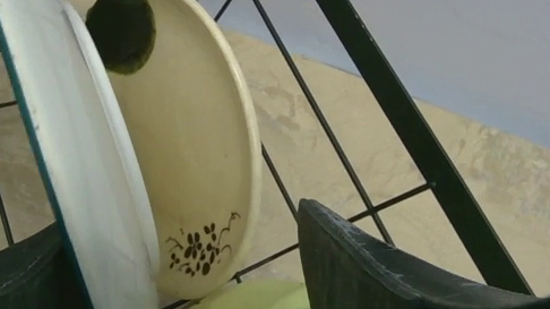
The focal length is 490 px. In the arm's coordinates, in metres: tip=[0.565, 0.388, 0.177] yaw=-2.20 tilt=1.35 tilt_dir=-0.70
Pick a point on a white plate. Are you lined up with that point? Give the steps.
White plate: at (100, 215)
Going straight down, the gripper lands at: (116, 301)
Error right in the image ≈ -0.033 m
Error up in the image ≈ -0.021 m (as if seen from straight overhead; perspective puts the point's pixel above the landing spot)
Image right, in the arm's axes = (cos(yaw), sin(yaw)) = (cos(-2.20), sin(-2.20)) = (-0.589, -0.808)
Image up, in the arm's axes = (-sin(yaw), cos(yaw)) = (0.808, -0.589)
Move = error right × image right + error up × image up = -0.033 × (-0.589, -0.808) + (-0.021) × (0.808, -0.589) = (0.002, 0.039) m
Goal = tip + move = (0.565, 0.388) + (0.002, 0.039) = (0.567, 0.427) m
Distance to move = √(0.002² + 0.039²) = 0.039 m
Lined up (within 0.02 m)? 0.039 ≥ 0.02, so no
